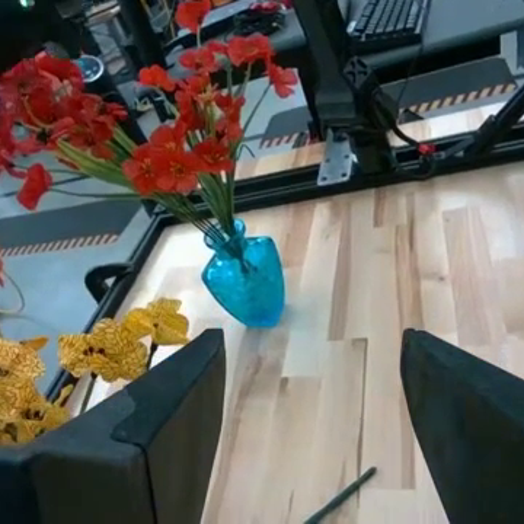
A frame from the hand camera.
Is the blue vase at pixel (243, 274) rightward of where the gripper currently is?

no

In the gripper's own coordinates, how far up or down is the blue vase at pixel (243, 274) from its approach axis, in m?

0.124 metres down

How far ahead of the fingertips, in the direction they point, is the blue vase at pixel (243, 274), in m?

0.373 metres

